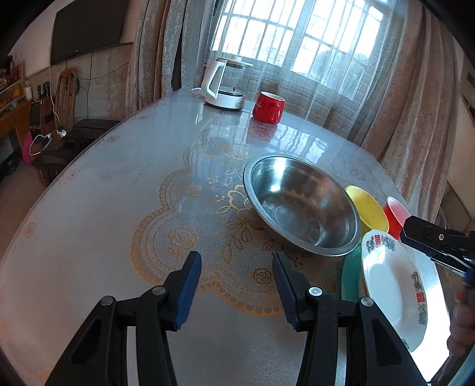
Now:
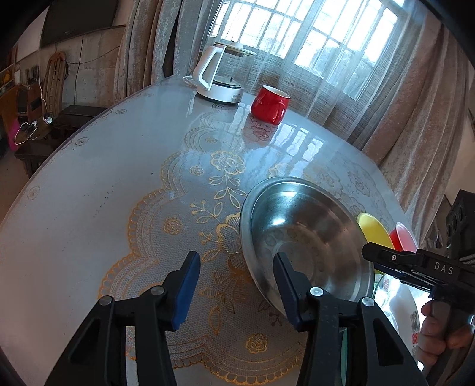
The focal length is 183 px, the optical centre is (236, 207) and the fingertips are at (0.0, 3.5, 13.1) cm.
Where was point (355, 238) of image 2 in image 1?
[343, 201]
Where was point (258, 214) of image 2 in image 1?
[256, 181]
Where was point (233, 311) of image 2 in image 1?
[241, 248]
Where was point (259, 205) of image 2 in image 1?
[255, 174]
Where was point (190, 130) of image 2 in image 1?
[203, 131]
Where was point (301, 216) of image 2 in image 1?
[294, 186]
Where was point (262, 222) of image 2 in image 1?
[262, 188]
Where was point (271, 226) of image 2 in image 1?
[269, 192]
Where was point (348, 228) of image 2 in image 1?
[337, 194]
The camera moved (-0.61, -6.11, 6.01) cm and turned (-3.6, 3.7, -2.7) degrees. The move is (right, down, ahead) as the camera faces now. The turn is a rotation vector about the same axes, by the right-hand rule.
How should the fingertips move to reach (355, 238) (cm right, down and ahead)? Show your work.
Same point in image 1: (343, 201)
Lens distortion: too large to triangulate
Estimated depth ~ 19.8 cm
Right of the camera ~ 15.4 cm
Down from the camera ~ 4.0 cm
From the fingertips = (right, down, depth) - fingertips = (15.4, 4.0, 19.8) - (0.0, 3.5, 13.1) = (15.4, 0.5, 6.7) cm
Would closing now pinch that exact spot? no
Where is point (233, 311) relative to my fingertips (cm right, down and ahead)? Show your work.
Same point in image 1: (241, 248)
Lens distortion: too large to triangulate
Estimated depth ~ 14.8 cm
Right of the camera ~ -0.3 cm
Down from the camera ~ 9.5 cm
From the fingertips = (right, down, depth) - fingertips = (-0.3, 9.5, 14.8) - (0.0, 3.5, 13.1) = (-0.3, 6.0, 1.7) cm
Would closing now pinch that exact spot? no
